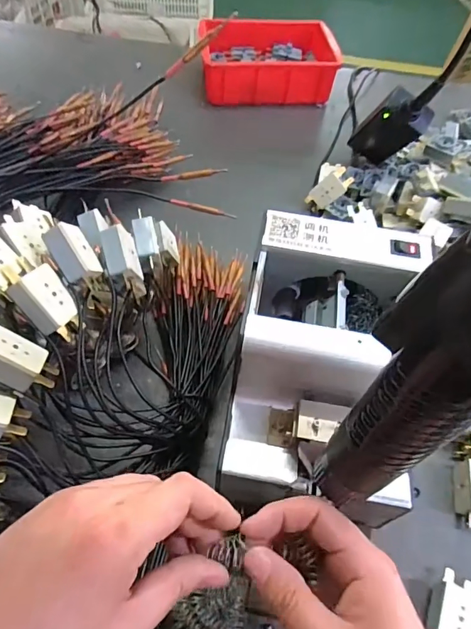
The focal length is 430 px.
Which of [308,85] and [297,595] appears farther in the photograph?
[308,85]

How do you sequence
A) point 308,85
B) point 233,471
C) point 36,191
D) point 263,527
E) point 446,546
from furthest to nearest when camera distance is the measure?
1. point 308,85
2. point 36,191
3. point 446,546
4. point 233,471
5. point 263,527

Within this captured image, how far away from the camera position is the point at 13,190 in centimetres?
40.7

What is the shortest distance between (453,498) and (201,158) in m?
0.58

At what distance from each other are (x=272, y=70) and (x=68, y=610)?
25.66 inches

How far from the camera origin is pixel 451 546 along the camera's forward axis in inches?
13.17

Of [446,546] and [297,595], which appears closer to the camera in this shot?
[297,595]

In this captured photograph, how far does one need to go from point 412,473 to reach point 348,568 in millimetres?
173

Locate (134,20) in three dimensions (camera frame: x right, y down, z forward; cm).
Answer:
(-38.9, -112.6, 166.1)

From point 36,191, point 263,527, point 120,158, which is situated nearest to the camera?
point 263,527

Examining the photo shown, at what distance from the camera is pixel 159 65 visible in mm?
695

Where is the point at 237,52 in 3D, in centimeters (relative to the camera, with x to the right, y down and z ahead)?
(0.3, -41.0, 67.9)

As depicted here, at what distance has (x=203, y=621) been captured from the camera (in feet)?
0.94

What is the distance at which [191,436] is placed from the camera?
1.078 ft

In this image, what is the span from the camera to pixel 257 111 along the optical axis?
2.203 ft

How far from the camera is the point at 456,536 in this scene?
33.9 centimetres

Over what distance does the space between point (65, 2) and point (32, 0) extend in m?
0.22

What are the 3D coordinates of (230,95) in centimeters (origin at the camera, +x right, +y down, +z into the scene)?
(-0.8, -31.7, 62.8)

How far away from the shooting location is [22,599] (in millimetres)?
170

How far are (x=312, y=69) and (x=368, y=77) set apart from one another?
13.0cm

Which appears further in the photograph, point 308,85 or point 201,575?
point 308,85

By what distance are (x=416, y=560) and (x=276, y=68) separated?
614mm

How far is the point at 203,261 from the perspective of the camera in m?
0.45
